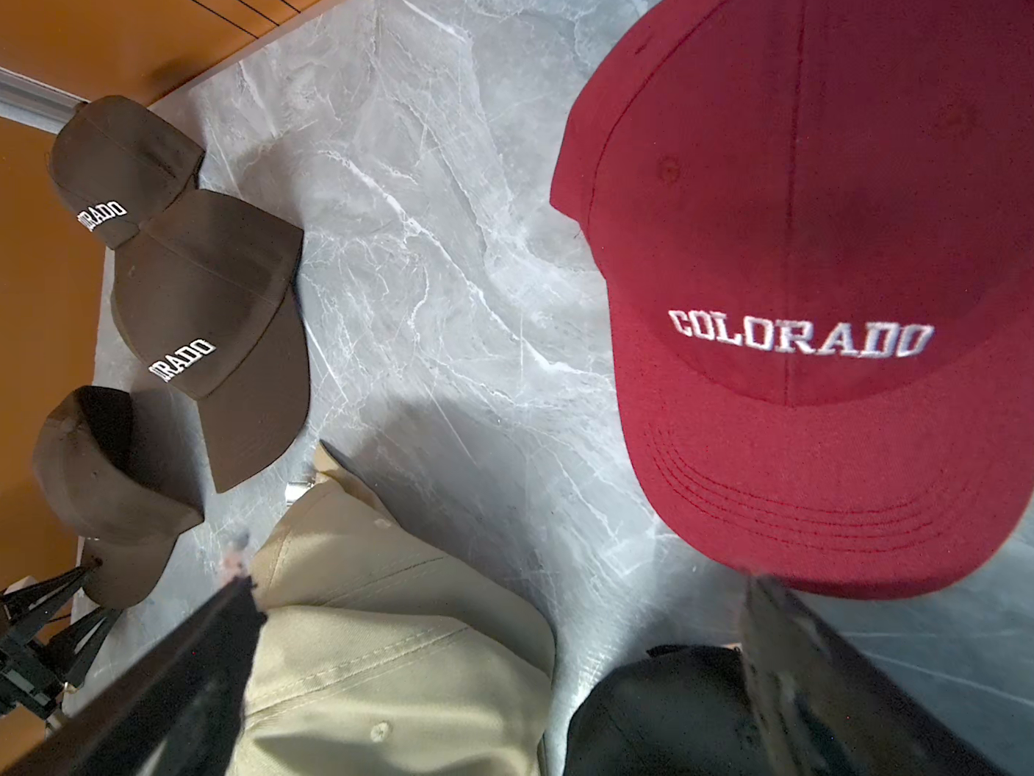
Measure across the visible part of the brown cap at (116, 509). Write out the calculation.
True size ~ 19.2 cm
Edges: (56, 408), (158, 579)
Size in pixels = sqrt((158 - 56)**2 + (579 - 408)**2) = 199 px
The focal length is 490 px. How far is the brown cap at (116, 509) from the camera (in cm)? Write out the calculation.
Depth = focal length * true size / size in pixels = 490 * 19.2 / 199 = 47.3 cm
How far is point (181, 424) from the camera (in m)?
0.520
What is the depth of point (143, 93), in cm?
65.1
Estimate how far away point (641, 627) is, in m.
0.251
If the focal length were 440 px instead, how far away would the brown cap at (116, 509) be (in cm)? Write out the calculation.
Depth = focal length * true size / size in pixels = 440 * 19.2 / 199 = 42.5 cm
